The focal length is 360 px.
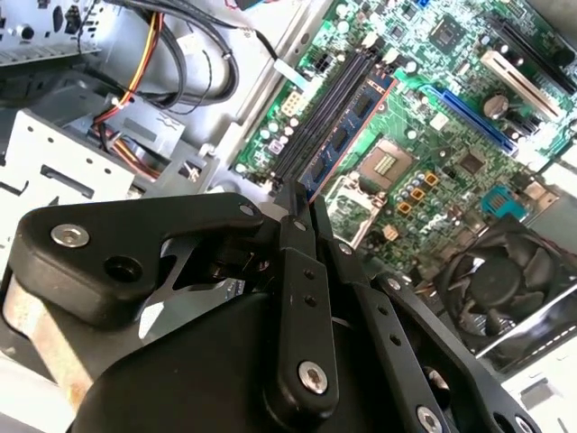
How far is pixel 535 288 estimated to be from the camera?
250 mm

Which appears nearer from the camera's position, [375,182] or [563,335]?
[563,335]

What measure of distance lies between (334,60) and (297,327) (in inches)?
10.55

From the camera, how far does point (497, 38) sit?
0.281 meters

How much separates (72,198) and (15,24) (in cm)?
10.6

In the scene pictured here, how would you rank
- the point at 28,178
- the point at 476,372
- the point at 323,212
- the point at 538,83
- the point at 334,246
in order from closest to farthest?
the point at 476,372 → the point at 334,246 → the point at 323,212 → the point at 28,178 → the point at 538,83

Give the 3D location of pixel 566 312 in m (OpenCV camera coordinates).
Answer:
(0.187, 0.065, 0.236)

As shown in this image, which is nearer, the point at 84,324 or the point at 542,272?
the point at 84,324

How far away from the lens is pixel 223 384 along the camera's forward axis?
0.062m

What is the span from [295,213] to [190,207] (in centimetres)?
4.8

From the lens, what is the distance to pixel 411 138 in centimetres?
31.8

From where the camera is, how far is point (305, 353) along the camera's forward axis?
6.7cm

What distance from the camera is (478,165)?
33.3 centimetres

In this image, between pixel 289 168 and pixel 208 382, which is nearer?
pixel 208 382

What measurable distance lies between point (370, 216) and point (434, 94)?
123mm

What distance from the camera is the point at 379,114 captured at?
313 mm

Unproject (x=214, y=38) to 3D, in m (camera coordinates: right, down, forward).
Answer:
(-0.058, -0.140, 0.280)

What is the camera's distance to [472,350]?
0.863 ft

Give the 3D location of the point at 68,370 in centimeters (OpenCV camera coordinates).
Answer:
(-3.9, 2.7, 6.2)

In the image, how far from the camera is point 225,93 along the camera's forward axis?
31.5 centimetres

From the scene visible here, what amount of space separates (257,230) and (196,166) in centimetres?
21.5

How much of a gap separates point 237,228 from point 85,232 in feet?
0.131

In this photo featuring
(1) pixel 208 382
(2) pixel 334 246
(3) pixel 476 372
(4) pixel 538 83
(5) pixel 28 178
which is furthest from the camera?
(4) pixel 538 83
